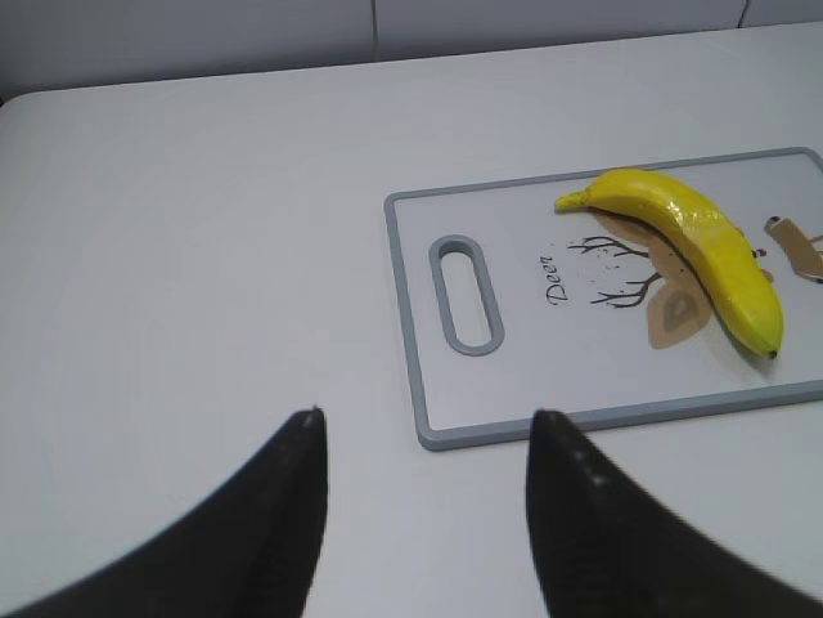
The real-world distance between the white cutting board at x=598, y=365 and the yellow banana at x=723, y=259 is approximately 11 cm.
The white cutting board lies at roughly 40 cm from the camera.
